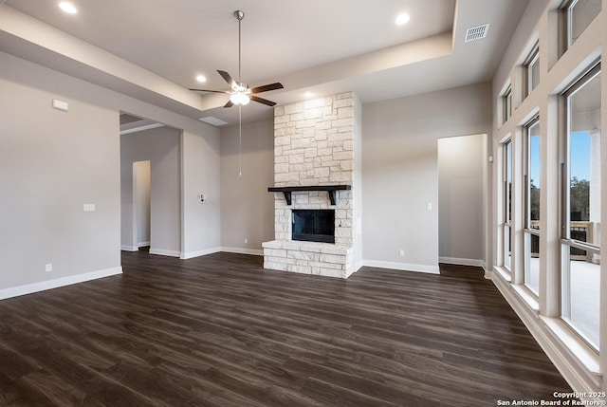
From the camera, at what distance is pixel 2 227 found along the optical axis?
351 centimetres

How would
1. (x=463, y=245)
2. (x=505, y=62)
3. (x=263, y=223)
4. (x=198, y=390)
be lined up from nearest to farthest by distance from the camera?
1. (x=198, y=390)
2. (x=505, y=62)
3. (x=463, y=245)
4. (x=263, y=223)

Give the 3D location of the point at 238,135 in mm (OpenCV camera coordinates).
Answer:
(-1726, -1814, 6777)

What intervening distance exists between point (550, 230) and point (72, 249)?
634 cm

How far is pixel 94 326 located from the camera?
2725 millimetres

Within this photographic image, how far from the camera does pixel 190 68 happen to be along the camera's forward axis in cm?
460

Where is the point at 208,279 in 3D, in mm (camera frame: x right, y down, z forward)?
(-1654, 1317, 4426)

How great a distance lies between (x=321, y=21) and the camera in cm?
336

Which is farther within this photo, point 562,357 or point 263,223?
point 263,223

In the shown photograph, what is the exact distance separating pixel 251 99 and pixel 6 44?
317 cm

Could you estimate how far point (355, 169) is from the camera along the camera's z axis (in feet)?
15.8

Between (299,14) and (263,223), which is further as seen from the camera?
(263,223)

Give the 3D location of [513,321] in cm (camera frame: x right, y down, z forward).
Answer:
(228, 128, 277)

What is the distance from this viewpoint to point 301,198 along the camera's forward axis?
17.3 ft

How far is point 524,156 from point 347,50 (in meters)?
2.86

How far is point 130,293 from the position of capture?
147 inches

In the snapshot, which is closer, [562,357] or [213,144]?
[562,357]

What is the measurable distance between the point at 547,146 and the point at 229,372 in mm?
3313

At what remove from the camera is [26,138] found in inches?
146

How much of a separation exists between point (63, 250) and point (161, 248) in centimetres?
252

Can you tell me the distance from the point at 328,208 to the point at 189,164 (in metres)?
3.67

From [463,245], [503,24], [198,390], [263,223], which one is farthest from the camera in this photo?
[263,223]

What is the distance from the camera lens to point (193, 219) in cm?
632
